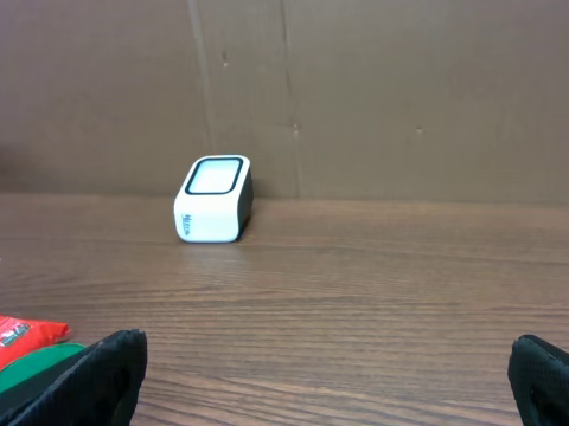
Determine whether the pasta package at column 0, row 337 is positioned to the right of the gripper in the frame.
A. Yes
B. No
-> B
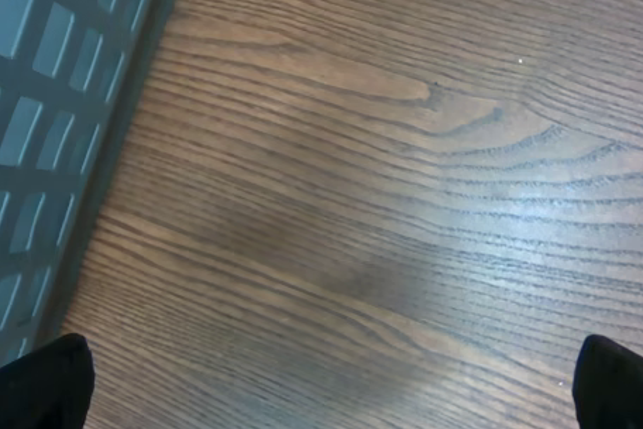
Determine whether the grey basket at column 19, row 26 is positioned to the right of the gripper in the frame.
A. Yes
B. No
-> B
